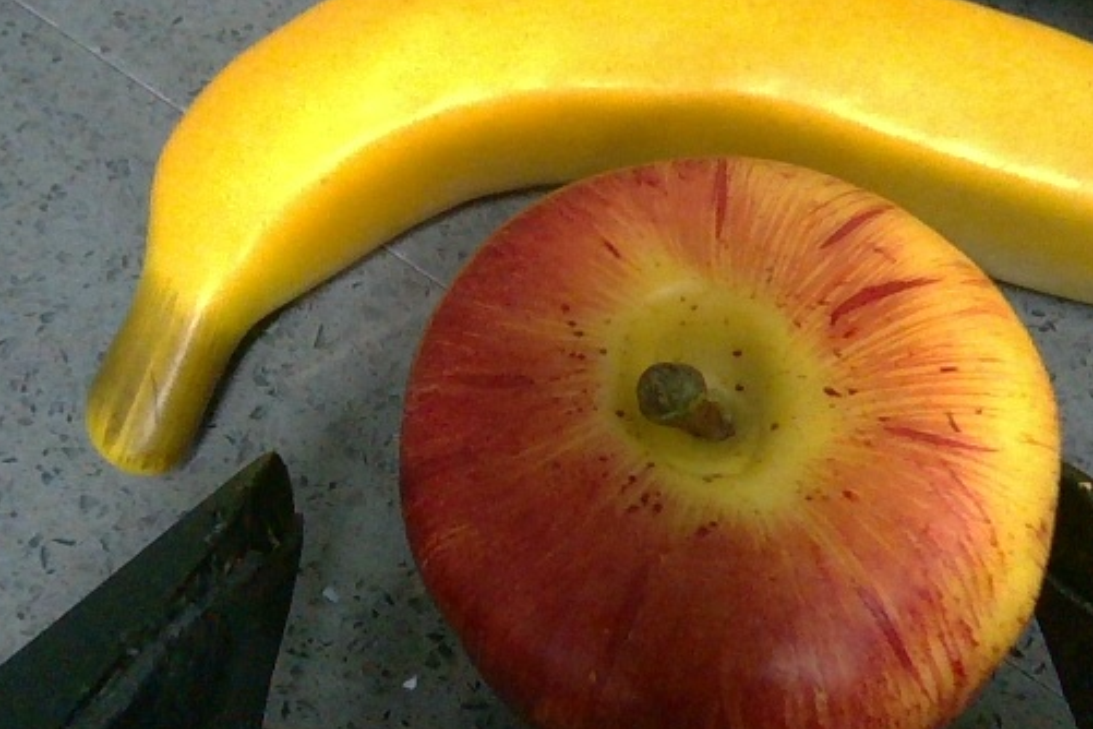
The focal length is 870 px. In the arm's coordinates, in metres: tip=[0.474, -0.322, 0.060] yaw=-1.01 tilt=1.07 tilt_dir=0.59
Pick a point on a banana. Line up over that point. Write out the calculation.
Banana: pixel (550, 62)
Going straight down, the gripper lands at: (639, 466)
Error right in the image: about -0.011 m
Error up in the image: about 0.063 m
Image right, in the arm's axes = (cos(yaw), sin(yaw)) = (cos(-1.01), sin(-1.01)) = (0.532, -0.847)
Image up, in the arm's axes = (-sin(yaw), cos(yaw)) = (0.847, 0.532)
Move = error right * image right + error up * image up = -0.011 * (0.532, -0.847) + 0.063 * (0.847, 0.532) = (0.048, 0.043) m
Goal = tip + move = (0.474, -0.322) + (0.048, 0.043) = (0.522, -0.279) m
Distance to move = sqrt(0.048^2 + 0.043^2) = 0.064 m
Lined up already (within 0.02 m)? 0.064 >= 0.02, so no
